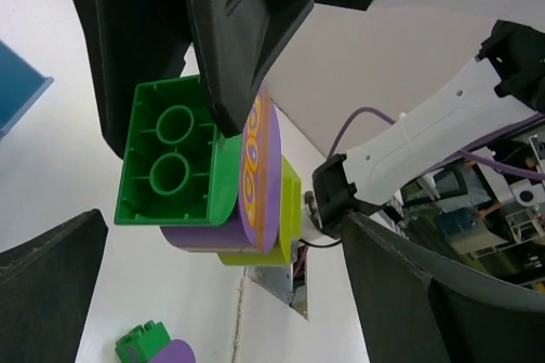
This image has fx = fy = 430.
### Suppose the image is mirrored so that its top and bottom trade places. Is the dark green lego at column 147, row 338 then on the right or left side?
left

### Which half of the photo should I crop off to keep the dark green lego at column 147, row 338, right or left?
right

